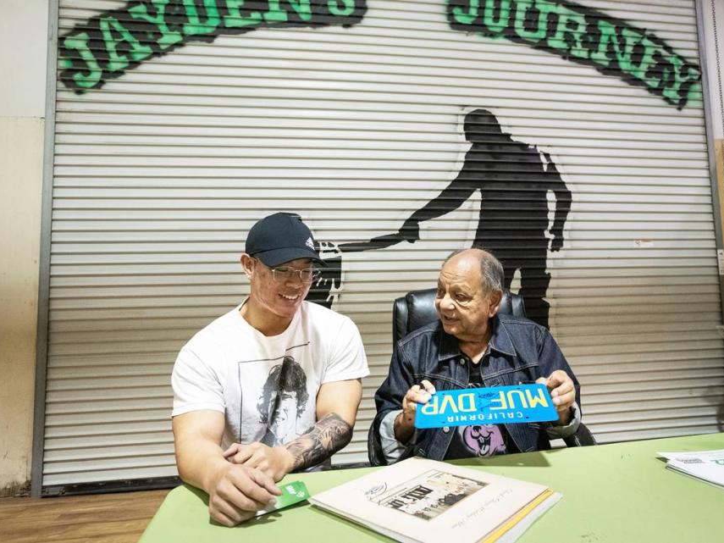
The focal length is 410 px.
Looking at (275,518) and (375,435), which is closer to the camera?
(275,518)

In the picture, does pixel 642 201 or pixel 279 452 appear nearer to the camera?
pixel 279 452

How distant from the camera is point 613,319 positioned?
2877 mm

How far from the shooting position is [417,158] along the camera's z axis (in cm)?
281

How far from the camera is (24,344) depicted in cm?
248

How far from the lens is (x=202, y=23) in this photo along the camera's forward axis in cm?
267

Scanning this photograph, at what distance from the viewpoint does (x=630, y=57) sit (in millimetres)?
2996

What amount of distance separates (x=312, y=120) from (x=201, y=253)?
1131 mm

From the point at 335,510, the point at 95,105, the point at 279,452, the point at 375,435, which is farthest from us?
the point at 95,105

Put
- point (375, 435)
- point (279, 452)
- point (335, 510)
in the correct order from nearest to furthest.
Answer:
point (335, 510) < point (279, 452) < point (375, 435)

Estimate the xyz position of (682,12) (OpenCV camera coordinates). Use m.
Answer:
(2.48, -2.00, 3.06)

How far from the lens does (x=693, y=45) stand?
306cm

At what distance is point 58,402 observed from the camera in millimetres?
2463

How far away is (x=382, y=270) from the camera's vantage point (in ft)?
9.02

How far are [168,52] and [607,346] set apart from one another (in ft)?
11.7

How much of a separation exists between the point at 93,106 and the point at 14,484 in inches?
89.3

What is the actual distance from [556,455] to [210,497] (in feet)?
2.79

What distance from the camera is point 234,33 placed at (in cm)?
269

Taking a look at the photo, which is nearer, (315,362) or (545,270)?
(315,362)

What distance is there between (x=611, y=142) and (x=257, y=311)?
294 centimetres

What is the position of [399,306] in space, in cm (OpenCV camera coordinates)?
(16, 15, 171)

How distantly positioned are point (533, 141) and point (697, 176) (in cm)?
134

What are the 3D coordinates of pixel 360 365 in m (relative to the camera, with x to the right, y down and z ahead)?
(0.00, 0.34, 1.50)
